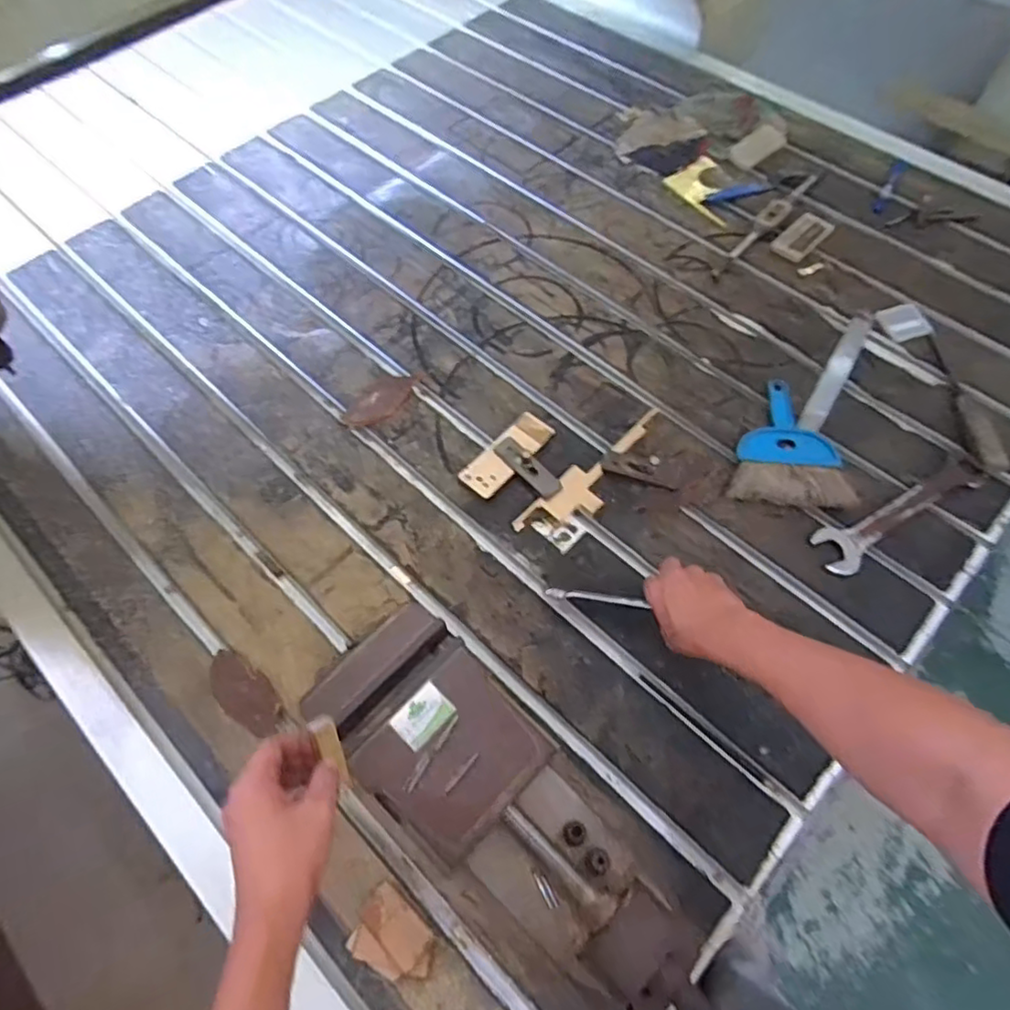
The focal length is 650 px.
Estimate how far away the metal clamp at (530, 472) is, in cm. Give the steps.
Edge pixels: (501, 441), (554, 494)
True size across the line of sight: about 9.3 cm
Apparent size = sqrt((554 - 501)^2 + (494 - 441)^2) = 75 px
Distance = focal length * true size / apparent size = 650 * 9.3 / 75 = 80.6 cm
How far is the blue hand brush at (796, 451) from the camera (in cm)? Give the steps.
Edge pixels: (726, 494), (858, 494)
True size across the line of sight: about 16.7 cm
Apparent size = 858 - 726 = 132 px
Distance = focal length * true size / apparent size = 650 * 16.7 / 132 = 82.2 cm
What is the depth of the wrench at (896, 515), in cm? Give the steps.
Edge pixels: (825, 564), (983, 482)
True size across the line of sight: about 21.2 cm
Apparent size = sqrt((983 - 825)^2 + (564 - 482)^2) = 178 px
Distance = focal length * true size / apparent size = 650 * 21.2 / 178 = 77.4 cm
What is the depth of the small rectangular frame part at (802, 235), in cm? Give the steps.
Edge pixels: (781, 256), (823, 218)
True size across the line of sight: about 8.7 cm
Apparent size = sqrt((823 - 781)^2 + (256 - 218)^2) = 57 px
Distance = focal length * true size / apparent size = 650 * 8.7 / 57 = 99.2 cm
